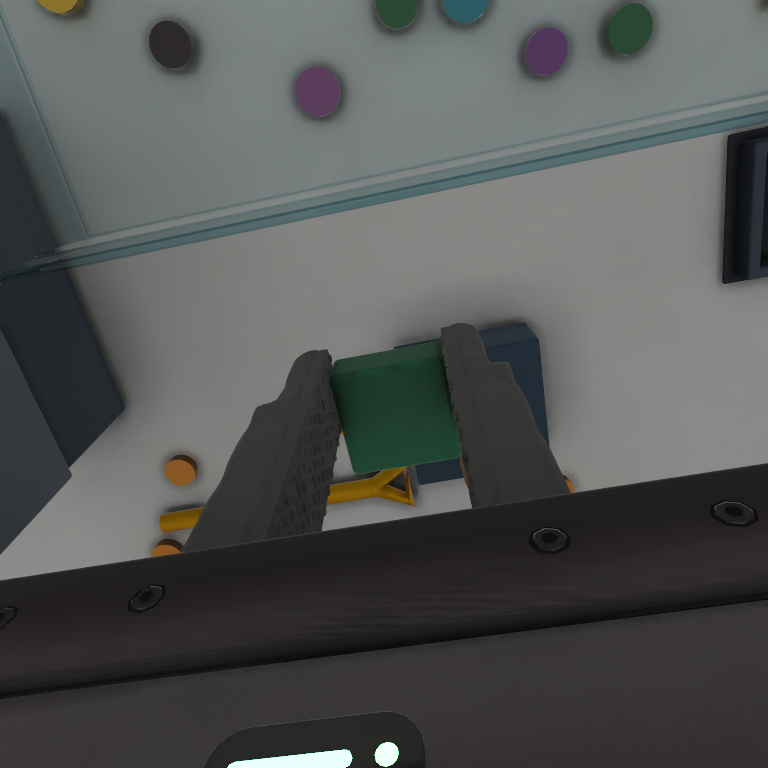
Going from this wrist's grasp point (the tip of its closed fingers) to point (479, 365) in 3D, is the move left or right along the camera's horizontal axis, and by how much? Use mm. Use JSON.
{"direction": "right", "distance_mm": 22}

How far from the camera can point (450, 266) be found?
40.3cm

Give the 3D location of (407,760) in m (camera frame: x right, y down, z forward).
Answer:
(0.002, 0.030, 0.045)

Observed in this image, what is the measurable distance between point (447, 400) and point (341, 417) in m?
0.033

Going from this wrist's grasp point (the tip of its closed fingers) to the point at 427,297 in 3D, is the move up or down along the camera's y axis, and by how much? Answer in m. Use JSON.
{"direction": "up", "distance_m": 0.059}

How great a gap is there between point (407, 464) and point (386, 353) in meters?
0.036

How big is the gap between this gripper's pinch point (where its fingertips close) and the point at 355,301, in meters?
0.235

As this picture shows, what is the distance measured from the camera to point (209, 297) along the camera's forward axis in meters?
0.411

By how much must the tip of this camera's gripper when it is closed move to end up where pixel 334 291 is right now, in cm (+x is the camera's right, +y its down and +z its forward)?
(-3.8, -6.3, 22.4)

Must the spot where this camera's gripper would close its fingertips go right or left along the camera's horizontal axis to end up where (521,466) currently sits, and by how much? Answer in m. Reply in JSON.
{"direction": "right", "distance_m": 0.022}

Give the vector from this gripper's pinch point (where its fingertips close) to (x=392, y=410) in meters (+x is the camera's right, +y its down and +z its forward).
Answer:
(0.000, 0.012, -0.010)

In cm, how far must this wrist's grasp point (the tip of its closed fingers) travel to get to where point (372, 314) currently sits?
23.6

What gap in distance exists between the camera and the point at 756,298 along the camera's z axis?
412 mm

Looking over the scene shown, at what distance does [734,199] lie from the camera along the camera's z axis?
1.249 feet

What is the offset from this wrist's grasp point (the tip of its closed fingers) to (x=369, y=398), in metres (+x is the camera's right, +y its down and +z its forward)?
(-0.007, 0.009, -0.012)

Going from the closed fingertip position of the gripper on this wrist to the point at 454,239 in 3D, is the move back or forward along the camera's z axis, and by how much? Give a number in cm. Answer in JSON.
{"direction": "forward", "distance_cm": 20.9}

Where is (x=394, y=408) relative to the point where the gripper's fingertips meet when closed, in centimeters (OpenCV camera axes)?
(0.1, 1.2, -1.0)

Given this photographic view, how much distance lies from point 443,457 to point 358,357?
1.66 inches

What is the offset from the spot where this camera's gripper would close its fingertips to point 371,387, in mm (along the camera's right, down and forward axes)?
(-6, 5, -13)

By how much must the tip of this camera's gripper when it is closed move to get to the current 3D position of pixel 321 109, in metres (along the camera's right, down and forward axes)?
(-0.041, -0.165, 0.164)
